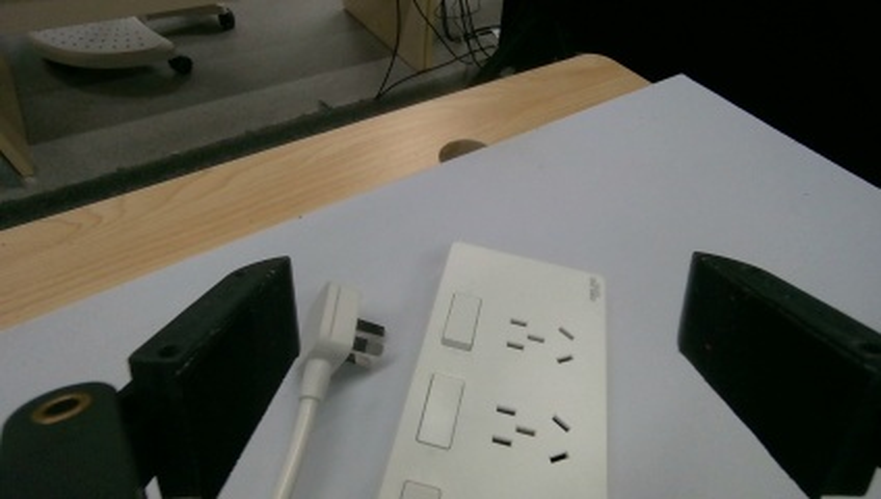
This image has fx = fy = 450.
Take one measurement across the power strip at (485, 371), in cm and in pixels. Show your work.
True size ~ 8.6 cm
Edges: (416, 371), (605, 371)
Size in the image = 605 - 416 = 189 px
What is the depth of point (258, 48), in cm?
161.6
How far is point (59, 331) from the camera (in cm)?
21.8
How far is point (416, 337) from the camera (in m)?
0.23
